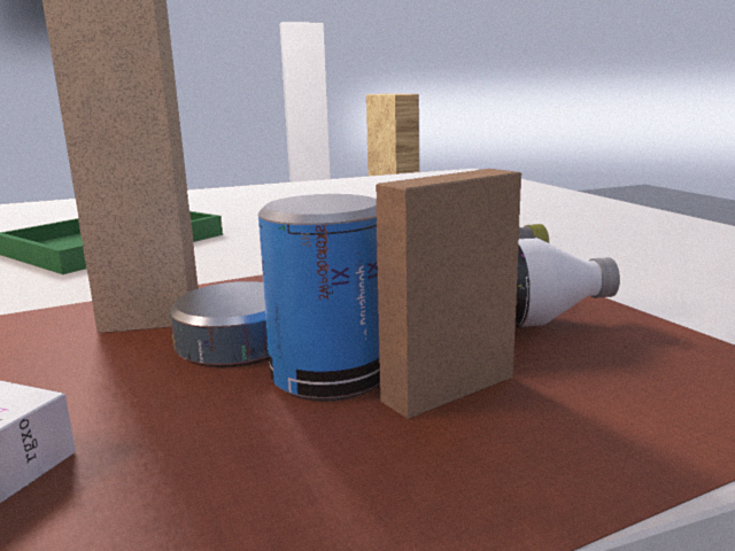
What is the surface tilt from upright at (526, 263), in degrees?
43°
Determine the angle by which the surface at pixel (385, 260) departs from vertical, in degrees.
0°
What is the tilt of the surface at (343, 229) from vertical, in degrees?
0°
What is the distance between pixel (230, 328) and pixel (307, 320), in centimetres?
7.7 centimeters
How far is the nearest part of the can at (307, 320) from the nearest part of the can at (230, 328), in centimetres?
0.9 centimeters
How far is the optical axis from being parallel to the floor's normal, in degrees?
73°
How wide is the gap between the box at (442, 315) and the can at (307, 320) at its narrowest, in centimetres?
1.0 centimeters
